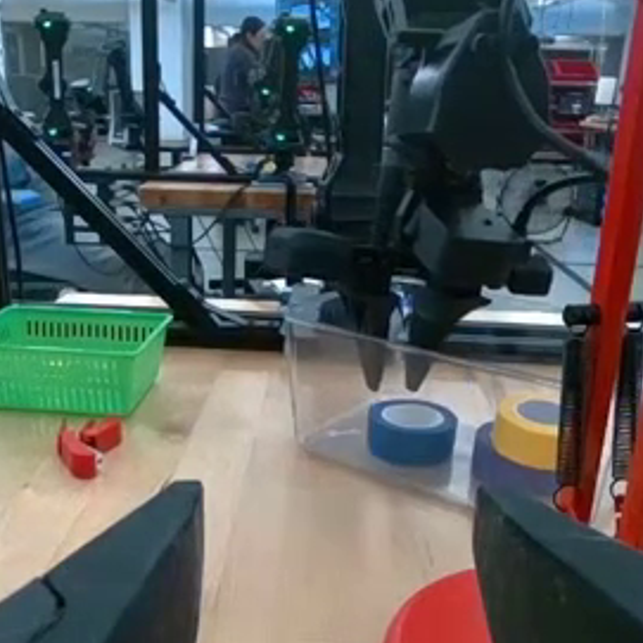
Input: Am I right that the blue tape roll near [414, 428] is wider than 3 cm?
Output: yes
